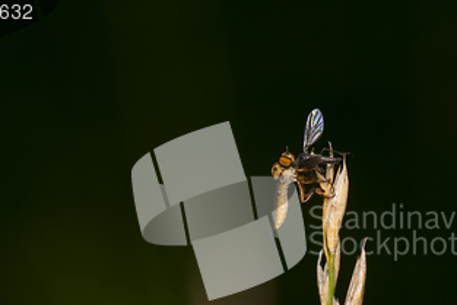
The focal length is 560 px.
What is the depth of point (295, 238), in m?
0.060
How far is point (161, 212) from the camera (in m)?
0.062
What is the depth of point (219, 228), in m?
0.062
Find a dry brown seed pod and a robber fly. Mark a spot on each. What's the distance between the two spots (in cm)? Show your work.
Dry brown seed pod: at (354, 302), depth ≈ 4.5 cm
Robber fly: at (302, 168), depth ≈ 4.5 cm
Offset across the image ≈ 1.2 cm
Depth offset = 4.5 − 4.5 = 0.0 cm
Total distance = √(offset across the image² + depth offset²) = √(1.2² + 0.0²) = 1.2 cm
